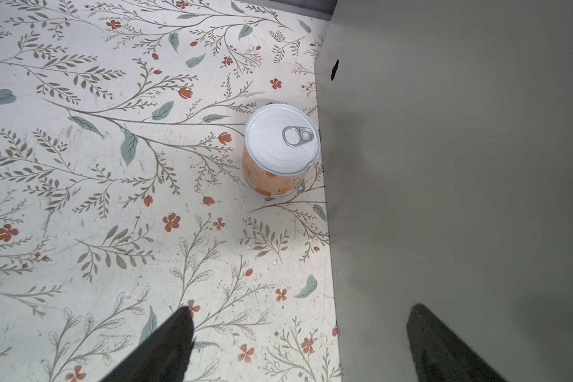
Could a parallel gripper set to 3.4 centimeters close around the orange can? no
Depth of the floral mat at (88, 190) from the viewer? 23.2 centimeters
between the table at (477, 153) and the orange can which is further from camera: the orange can
